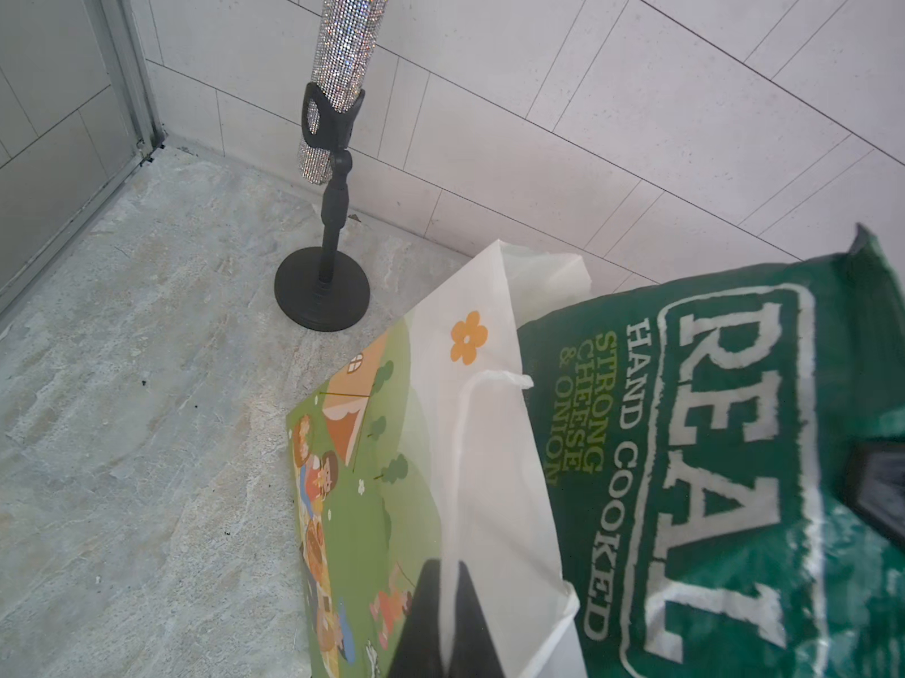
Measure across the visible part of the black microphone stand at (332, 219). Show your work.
True span ~ 22.0 cm
Edges: (315, 330), (351, 106)
Span in pixels = sqrt((351 - 315)**2 + (330 - 106)**2) = 227 px
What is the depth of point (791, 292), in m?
0.100
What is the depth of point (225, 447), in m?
0.358
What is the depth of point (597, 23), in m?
0.386
